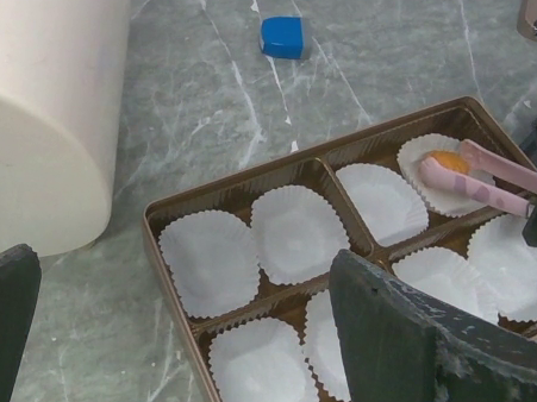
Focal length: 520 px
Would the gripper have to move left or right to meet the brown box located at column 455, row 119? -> right
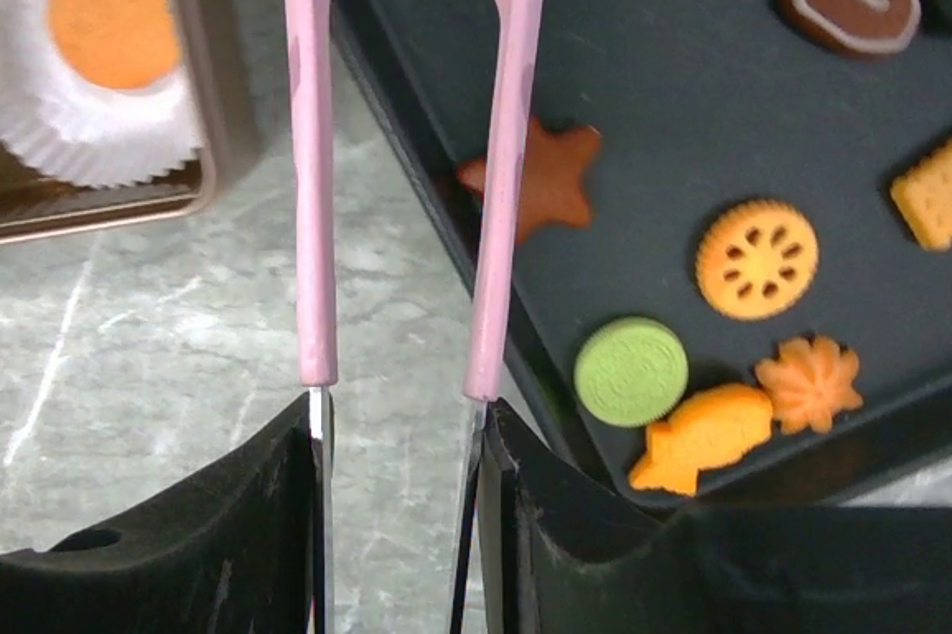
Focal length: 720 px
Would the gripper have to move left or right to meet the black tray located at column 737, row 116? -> right
